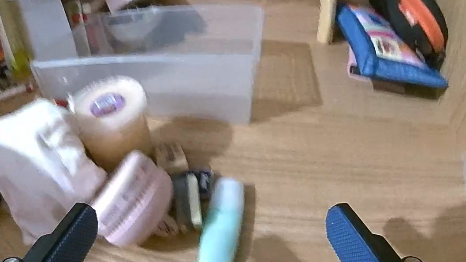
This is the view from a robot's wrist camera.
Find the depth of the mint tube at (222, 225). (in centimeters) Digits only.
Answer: 17.1
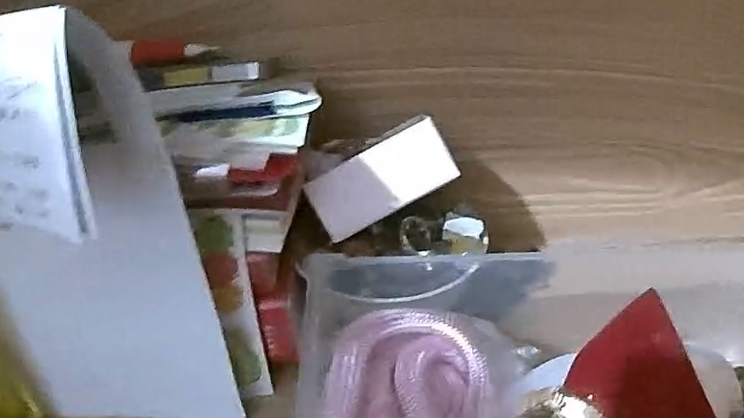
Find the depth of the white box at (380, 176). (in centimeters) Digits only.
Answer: 26.1
